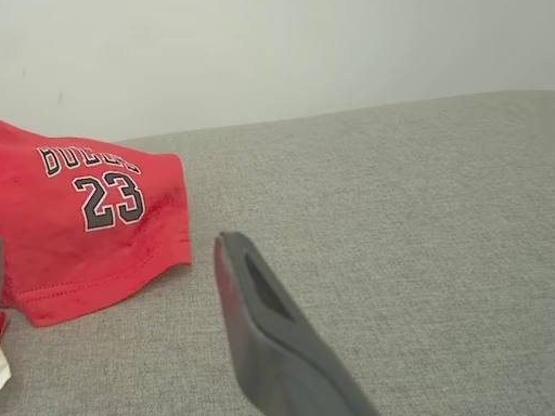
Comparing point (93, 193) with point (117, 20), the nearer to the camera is point (93, 193).
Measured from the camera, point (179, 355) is 22.2 centimetres away.
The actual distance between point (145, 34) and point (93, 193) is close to 34.9 centimetres.
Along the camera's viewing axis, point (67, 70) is 55.0 centimetres out.
